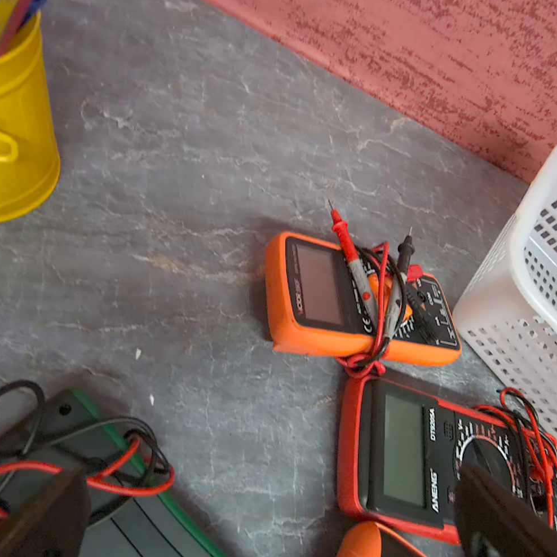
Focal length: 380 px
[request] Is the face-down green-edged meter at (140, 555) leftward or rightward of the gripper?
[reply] left
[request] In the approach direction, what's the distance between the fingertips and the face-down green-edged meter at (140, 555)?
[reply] 42 millimeters
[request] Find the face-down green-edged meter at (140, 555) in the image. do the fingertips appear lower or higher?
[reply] higher
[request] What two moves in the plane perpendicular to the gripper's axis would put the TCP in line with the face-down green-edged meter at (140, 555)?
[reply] 61 millimeters to the left / 108 millimeters down
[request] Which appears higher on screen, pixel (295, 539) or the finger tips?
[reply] the finger tips
